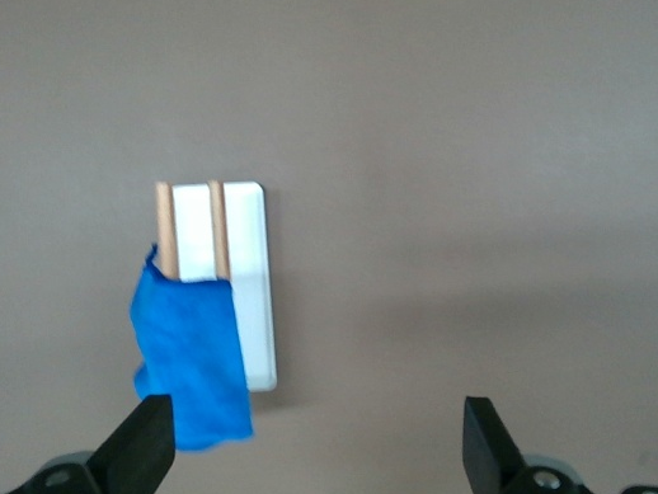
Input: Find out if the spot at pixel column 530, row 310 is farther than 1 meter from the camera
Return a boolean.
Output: False
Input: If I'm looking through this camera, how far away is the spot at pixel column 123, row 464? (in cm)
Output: ~12.1 centimeters
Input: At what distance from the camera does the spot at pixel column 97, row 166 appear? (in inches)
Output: ~22.6 inches
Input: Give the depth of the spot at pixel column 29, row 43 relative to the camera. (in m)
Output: ~0.565 meters
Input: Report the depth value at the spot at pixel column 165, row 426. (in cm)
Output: ~14.9 centimeters
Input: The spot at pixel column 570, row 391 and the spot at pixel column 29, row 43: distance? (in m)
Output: ~0.756 meters
